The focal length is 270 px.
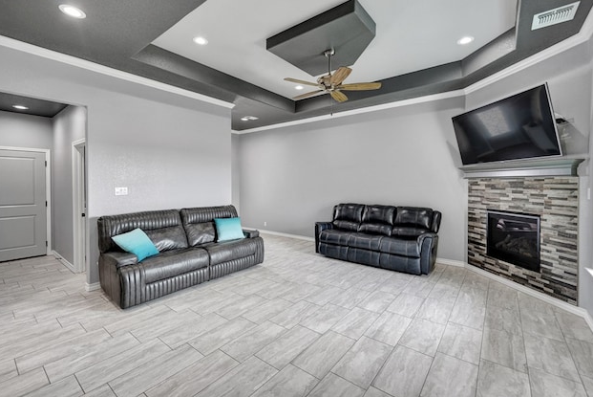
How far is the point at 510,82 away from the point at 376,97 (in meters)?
1.91

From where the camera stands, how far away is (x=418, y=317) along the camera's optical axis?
292cm

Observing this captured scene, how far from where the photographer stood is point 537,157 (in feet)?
10.5

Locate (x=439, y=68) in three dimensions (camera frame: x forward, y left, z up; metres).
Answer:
(4.16, -2.19, 1.99)

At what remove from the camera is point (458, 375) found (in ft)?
6.65

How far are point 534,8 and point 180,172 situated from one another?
485 centimetres

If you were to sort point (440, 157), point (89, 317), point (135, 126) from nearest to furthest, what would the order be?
point (89, 317)
point (135, 126)
point (440, 157)

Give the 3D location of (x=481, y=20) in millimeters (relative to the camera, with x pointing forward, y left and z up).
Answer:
(2966, -2030, 1947)

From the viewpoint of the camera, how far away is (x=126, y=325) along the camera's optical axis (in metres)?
2.77

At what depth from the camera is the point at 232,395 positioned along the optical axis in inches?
72.9

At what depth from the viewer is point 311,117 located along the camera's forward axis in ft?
21.4

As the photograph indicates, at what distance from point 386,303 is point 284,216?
4336 millimetres

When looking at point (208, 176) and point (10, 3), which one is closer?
point (10, 3)

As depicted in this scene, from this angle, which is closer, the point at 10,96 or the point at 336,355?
the point at 336,355

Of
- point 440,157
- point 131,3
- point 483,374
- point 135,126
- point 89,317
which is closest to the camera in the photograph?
point 483,374

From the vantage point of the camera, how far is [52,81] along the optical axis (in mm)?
3339

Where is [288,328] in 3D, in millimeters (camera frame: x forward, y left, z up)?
(2688, 74, -1269)

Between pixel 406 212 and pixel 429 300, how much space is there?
6.14 ft

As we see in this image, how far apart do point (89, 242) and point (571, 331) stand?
5.57 metres

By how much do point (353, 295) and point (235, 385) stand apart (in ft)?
6.38

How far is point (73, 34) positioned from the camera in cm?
292

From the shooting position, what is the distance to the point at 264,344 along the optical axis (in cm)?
242

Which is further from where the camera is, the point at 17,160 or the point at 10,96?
the point at 17,160
